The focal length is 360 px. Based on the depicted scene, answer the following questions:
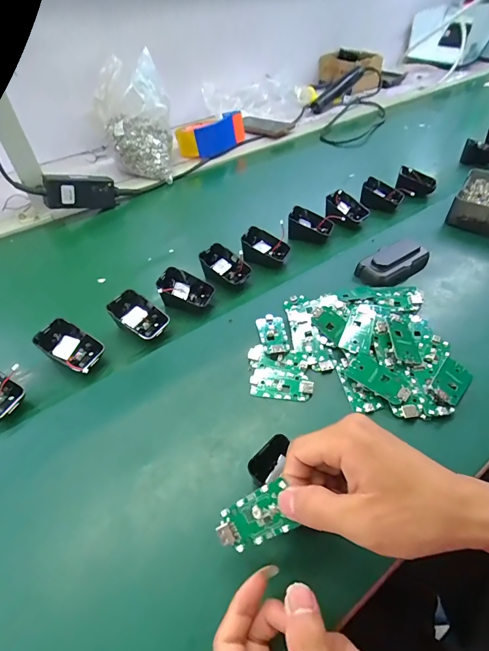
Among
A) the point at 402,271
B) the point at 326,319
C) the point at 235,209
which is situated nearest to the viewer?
the point at 326,319

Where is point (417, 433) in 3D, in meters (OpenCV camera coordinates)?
(0.167, 0.104, 0.348)

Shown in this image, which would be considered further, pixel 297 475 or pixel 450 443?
pixel 450 443

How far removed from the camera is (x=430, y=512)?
206 mm

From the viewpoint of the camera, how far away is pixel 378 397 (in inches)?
14.38

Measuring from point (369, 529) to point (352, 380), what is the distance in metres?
0.19

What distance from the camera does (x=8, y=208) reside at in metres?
0.69

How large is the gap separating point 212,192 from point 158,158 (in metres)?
0.17

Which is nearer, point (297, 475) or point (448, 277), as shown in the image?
point (297, 475)

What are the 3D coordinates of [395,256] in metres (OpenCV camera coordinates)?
(0.202, -0.093, 0.483)

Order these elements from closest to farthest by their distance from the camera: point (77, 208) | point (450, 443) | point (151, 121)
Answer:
point (450, 443) → point (77, 208) → point (151, 121)

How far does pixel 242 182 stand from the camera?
0.89 meters

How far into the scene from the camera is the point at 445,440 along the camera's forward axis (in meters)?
0.35

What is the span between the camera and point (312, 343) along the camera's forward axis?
1.329 feet

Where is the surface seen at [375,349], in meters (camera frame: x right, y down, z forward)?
(0.145, 0.027, 0.398)

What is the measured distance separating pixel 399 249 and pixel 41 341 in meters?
0.47

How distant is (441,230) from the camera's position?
22.24 inches

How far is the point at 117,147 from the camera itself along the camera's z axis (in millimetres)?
699

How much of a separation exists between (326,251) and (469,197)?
260 mm

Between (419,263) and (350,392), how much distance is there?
0.768 feet

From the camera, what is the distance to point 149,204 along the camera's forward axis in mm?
730

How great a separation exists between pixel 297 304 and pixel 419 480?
0.893ft

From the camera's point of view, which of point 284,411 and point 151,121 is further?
point 151,121
